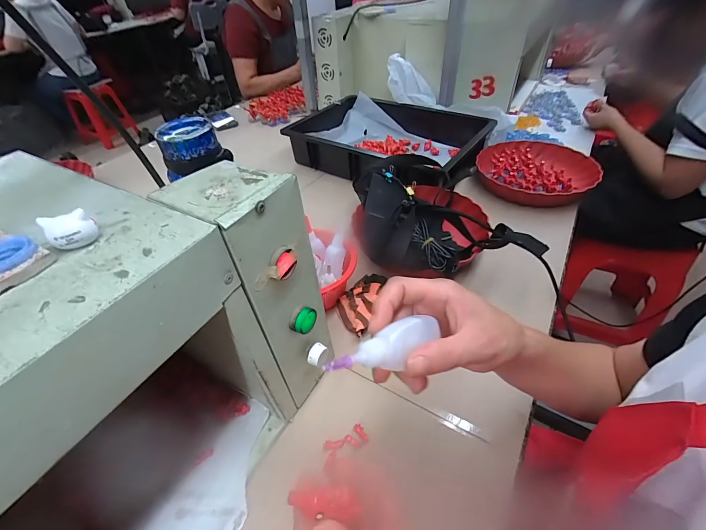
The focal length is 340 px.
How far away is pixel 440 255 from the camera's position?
47.3 cm

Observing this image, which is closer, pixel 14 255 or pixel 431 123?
pixel 14 255

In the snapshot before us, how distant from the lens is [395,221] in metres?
0.494

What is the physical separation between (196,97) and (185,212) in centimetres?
271.2

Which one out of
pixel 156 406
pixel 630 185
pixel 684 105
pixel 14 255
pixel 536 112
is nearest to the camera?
pixel 14 255

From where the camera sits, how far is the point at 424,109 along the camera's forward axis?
2.972 feet

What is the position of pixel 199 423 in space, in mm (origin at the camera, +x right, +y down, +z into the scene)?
(-179, 185, 394)

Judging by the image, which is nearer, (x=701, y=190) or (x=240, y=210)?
(x=240, y=210)

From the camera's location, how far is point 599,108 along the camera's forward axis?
2.981 feet

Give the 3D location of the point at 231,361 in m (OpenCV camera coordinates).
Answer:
(-0.155, 0.123, 0.429)

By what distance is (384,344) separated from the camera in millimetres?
215

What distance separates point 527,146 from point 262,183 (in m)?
0.731

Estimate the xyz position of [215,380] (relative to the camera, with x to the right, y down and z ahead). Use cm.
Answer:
(-17.1, 14.4, 41.8)

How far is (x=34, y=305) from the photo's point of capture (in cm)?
17.9

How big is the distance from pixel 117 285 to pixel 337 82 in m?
1.013

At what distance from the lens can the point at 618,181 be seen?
0.930 m

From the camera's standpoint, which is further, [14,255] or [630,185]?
[630,185]

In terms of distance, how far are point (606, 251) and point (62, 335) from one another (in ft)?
3.988

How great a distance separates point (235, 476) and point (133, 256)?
0.277 m

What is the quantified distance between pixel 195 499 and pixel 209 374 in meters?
0.129

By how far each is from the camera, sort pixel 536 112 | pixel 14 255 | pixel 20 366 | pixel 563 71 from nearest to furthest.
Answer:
pixel 20 366 < pixel 14 255 < pixel 536 112 < pixel 563 71

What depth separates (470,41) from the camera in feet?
2.410

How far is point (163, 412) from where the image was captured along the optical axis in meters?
0.395
